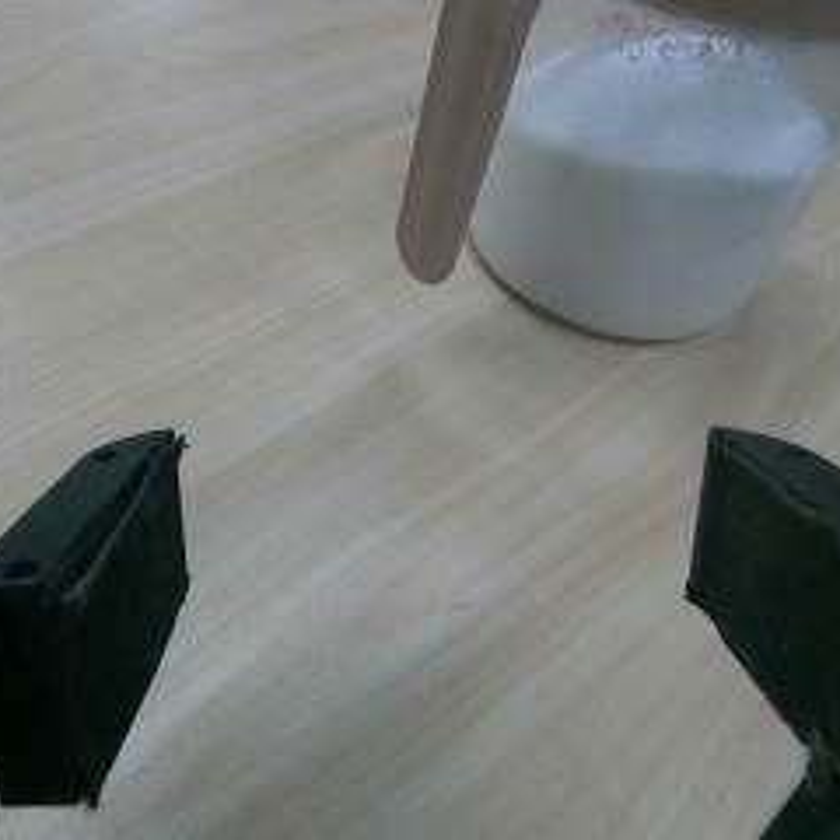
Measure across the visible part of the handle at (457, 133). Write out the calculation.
Real size ~ 1.4 cm
Endpoints: (420, 121), (490, 144)
Size in the image = sqrt((490 - 420)**2 + (144 - 121)**2) = 74 px
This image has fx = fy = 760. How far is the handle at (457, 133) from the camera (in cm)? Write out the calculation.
Distance = focal length * real size / size in the image = 760 * 1.4 / 74 = 14.4 cm
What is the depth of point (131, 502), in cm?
7.8
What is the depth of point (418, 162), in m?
0.145
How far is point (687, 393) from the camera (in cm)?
17.8
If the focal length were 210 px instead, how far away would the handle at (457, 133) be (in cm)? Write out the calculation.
Distance = focal length * real size / size in the image = 210 * 1.4 / 74 = 4.0 cm
